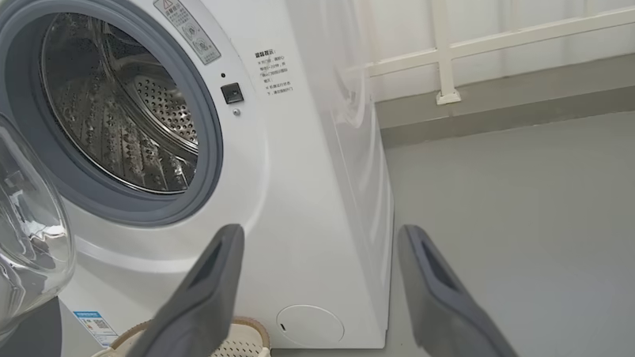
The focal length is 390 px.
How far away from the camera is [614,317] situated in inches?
20.98

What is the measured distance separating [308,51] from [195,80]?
0.122 metres

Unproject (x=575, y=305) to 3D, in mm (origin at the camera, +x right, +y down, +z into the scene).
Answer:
(369, 182, 563)

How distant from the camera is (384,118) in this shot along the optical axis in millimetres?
1085

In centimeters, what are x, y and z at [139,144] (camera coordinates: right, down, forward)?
(-34.1, -6.7, 73.2)

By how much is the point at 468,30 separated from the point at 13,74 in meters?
0.985

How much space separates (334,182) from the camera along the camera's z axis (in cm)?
42.0

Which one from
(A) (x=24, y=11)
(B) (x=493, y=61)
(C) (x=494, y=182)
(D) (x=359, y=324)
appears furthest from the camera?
(B) (x=493, y=61)

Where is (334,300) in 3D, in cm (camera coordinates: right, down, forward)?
(2.1, 16.0, 51.8)

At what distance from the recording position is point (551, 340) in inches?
20.87

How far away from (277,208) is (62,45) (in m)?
0.411

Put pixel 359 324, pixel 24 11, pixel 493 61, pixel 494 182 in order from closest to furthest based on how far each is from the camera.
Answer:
pixel 24 11 < pixel 359 324 < pixel 494 182 < pixel 493 61

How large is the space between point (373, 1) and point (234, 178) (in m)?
0.766

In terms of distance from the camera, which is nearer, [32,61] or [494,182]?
[32,61]

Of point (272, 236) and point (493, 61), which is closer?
point (272, 236)

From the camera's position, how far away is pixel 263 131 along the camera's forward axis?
40.6 centimetres

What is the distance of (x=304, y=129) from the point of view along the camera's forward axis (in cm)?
39.2

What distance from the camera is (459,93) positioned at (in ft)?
3.661

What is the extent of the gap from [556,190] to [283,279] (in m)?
0.586

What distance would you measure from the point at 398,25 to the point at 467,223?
57.1 centimetres

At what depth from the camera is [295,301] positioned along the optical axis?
532mm

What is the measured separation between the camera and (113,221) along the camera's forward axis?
530 mm

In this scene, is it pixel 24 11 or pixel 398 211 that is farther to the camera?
pixel 398 211
